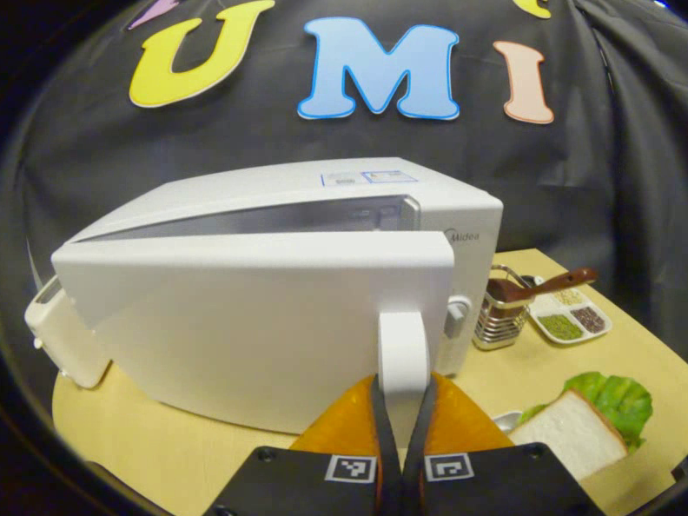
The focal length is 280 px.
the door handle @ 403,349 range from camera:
12 centimeters.
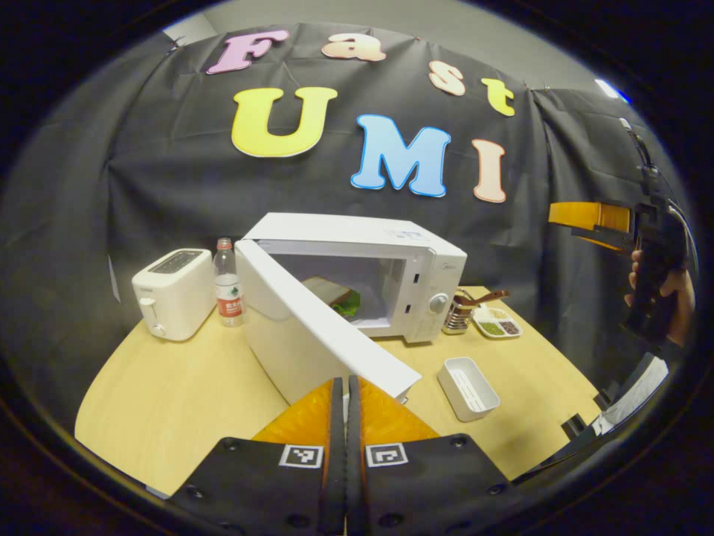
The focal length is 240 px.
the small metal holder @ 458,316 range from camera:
59 centimeters.
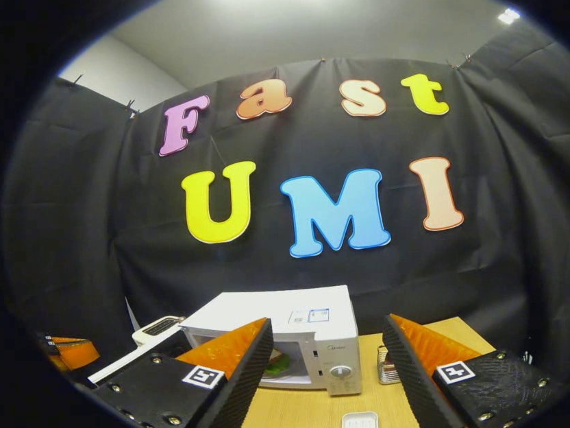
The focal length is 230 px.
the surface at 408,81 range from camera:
70 centimeters.
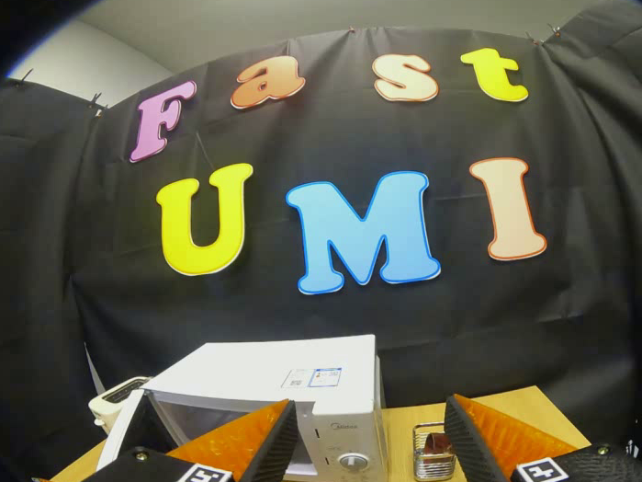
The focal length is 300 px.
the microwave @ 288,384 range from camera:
38 centimeters.
